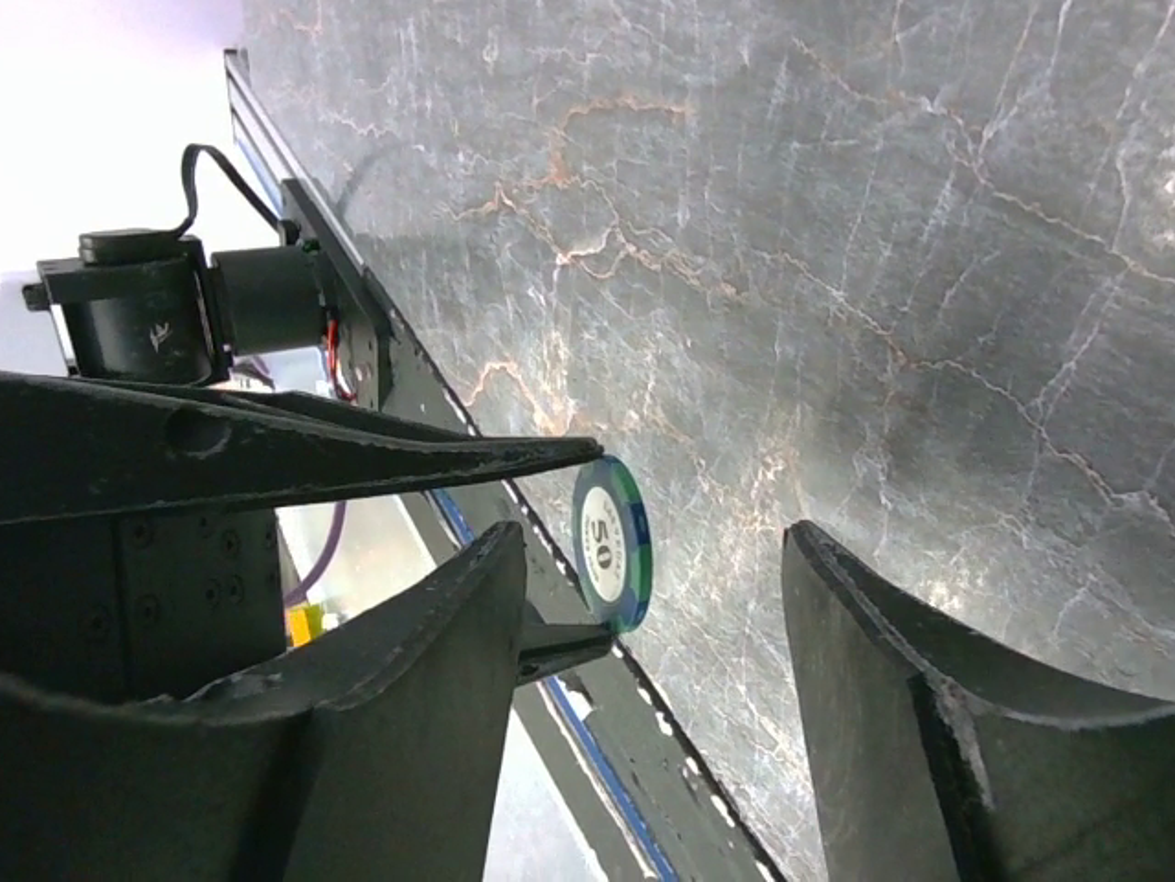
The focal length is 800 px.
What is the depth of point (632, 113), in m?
0.21
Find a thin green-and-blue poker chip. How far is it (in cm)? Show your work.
Position in the image: (614, 542)
Opposite edges: (604, 456), (621, 632)
Size in the image = sqrt((621 - 604)**2 + (632 - 456)**2) = 177 px
True size ~ 3.8 cm
Distance from the camera = focal length * true size / size in the image = 800 * 3.8 / 177 = 17.2 cm
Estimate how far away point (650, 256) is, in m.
0.21
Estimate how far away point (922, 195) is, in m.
0.14
